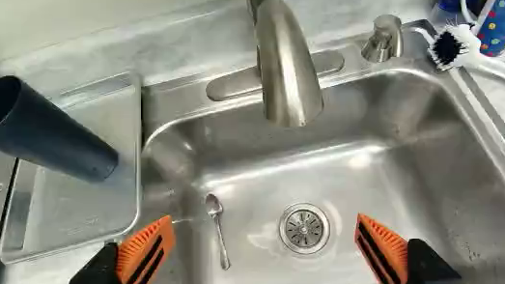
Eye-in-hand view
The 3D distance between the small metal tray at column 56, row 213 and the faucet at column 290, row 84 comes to 43.6 centimeters.
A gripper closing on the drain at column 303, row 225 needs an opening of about 11.1 centimeters.
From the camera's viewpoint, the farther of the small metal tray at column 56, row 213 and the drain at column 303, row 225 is the drain.
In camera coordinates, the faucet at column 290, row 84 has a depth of 18.1 centimeters.
